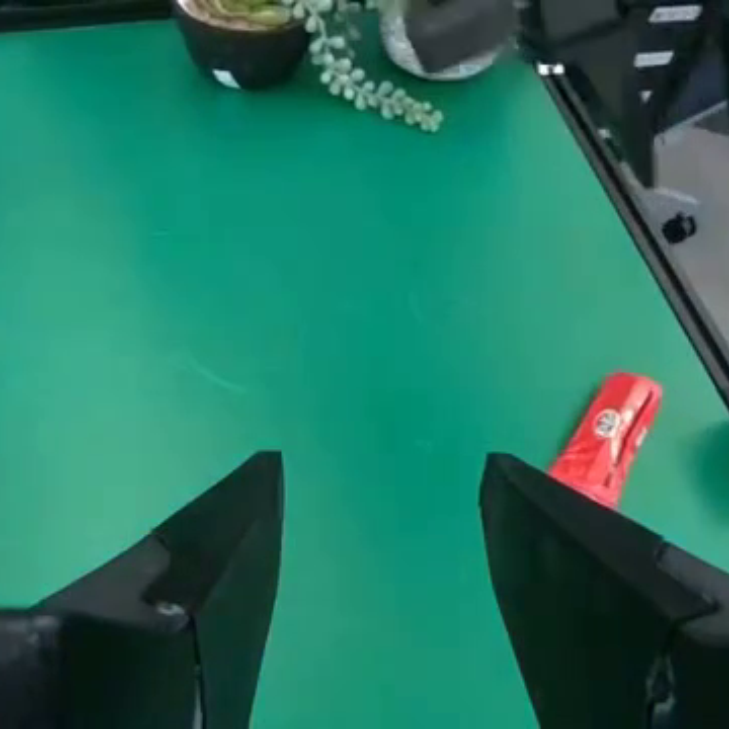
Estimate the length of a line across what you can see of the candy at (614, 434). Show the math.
Physical span ≈ 2.9 cm
Edge pixels: (583, 418), (638, 448)
Span in the image = √((638 − 583)² + (448 − 418)²) = 63 px
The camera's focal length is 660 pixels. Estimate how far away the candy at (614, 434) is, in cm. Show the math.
Distance = focal length × physical span / span in the image = 660 × 2.9 / 63 = 30.4 cm
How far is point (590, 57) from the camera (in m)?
0.219
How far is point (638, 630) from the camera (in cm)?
6.0
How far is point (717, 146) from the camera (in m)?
1.608
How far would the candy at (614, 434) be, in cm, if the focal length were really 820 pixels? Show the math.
Distance = focal length × physical span / span in the image = 820 × 2.9 / 63 = 37.7 cm
